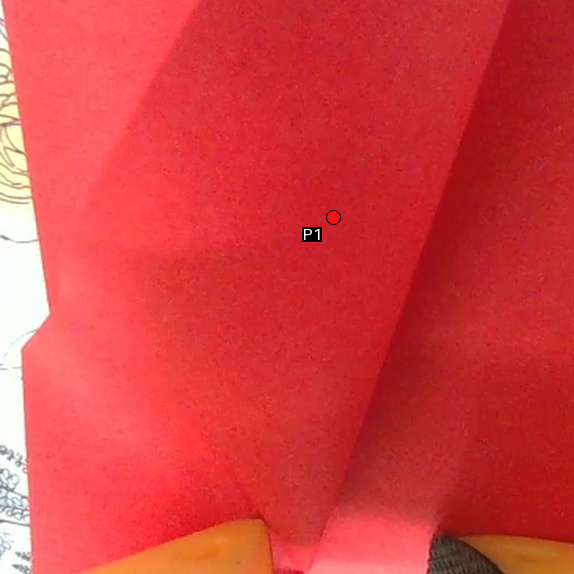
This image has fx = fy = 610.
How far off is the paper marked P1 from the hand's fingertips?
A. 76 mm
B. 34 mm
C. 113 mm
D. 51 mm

D

